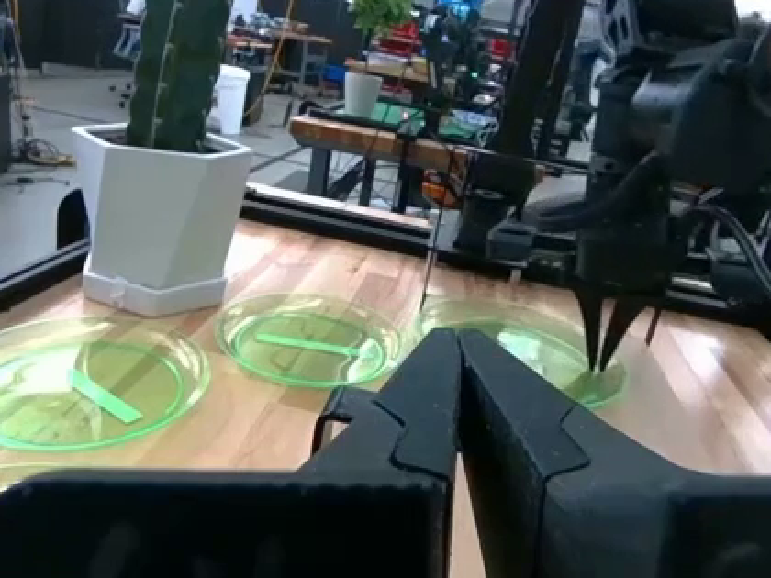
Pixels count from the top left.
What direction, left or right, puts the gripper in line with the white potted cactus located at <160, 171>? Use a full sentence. With respect to the fingers, the white potted cactus located at <160, 171> is located on the left.
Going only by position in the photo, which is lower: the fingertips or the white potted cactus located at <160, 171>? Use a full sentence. The fingertips are lower in the photo.
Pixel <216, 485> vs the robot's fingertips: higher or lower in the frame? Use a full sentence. Pixel <216, 485> is lower in the frame.
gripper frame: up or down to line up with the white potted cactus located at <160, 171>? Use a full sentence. In the gripper frame, the vertical direction toward the white potted cactus located at <160, 171> is down.
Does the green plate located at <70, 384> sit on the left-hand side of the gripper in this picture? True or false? True.
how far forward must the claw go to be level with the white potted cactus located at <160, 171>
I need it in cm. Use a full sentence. In the gripper's forward direction, the gap from the tips to the white potted cactus located at <160, 171> measures 36.2 cm.
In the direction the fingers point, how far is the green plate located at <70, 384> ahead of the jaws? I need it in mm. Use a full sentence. Along where the gripper points, the separation between its tips and the green plate located at <70, 384> is 247 mm.
